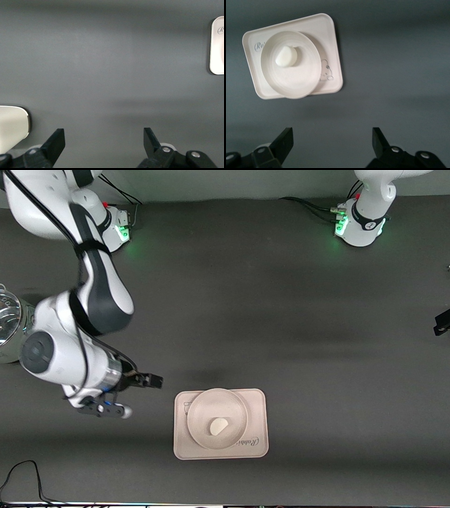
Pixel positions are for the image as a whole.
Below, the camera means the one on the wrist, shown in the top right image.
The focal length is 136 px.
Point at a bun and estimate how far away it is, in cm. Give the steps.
Position in the image: (286, 56)
Edges: (282, 67), (292, 47)
Span in pixels = sqrt((292 - 282)^2 + (67 - 47)^2) = 22 px
Physical span: about 6.1 cm
Depth = focal length * physical span / span in pixels = 136 * 6.1 / 22 = 37.7 cm
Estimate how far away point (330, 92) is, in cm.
40.2
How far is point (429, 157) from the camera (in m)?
0.09
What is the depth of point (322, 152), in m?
0.47
